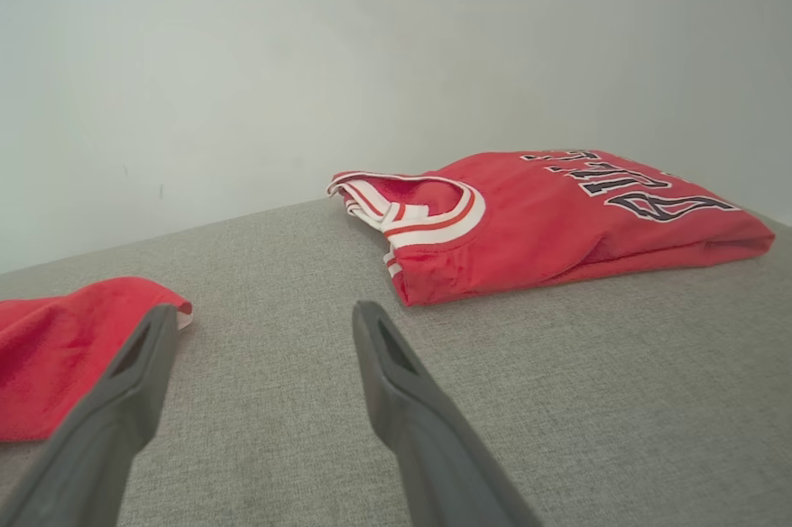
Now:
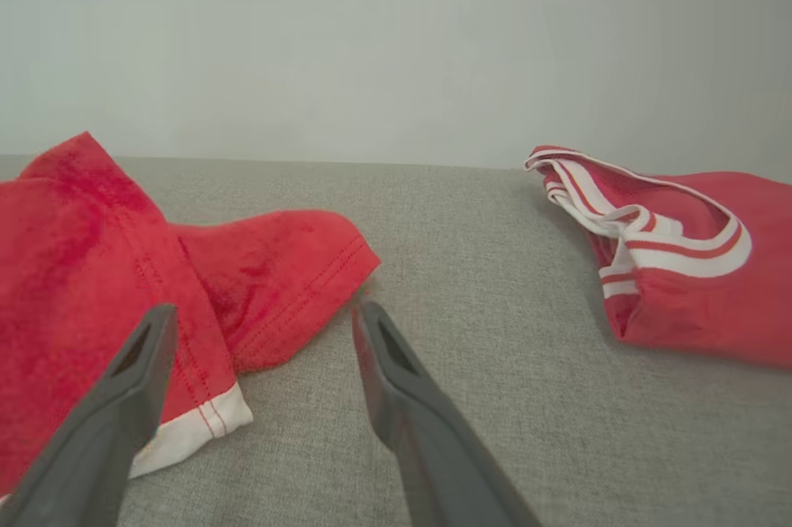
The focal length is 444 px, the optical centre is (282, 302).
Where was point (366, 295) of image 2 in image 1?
[220, 332]
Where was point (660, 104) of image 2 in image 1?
[434, 112]
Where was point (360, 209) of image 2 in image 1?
[208, 263]
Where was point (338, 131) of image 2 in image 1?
[190, 201]
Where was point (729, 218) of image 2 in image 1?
[463, 191]
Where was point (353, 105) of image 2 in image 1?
[194, 176]
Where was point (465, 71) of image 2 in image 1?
[276, 126]
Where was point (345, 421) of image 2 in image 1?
[213, 439]
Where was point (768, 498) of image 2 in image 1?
[532, 385]
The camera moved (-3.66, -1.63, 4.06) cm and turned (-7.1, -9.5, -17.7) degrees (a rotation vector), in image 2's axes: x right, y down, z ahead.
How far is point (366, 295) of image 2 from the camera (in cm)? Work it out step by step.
Same point in image 1: (220, 332)
Lens distortion: small
With the camera's turn undone = (220, 332) rotated by (7.1, 9.5, 17.7) degrees = (295, 269)
Parallax in x = 295 − 366 = -71 px
Pixels from centre = 295 − 282 = 13 px
Depth = (focal length × move right − pixels from centre × move ahead) / parallax = (444 × (-3.66) − 13 × 4.06) / (-71) = (-1625.04 − 52.78) / (-71) = -1677.82 / (-71) = 23.6 cm
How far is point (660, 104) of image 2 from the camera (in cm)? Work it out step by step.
Same point in image 1: (434, 112)
Lens distortion: too large to triangulate
Depth by eye ≈ 43.4 cm
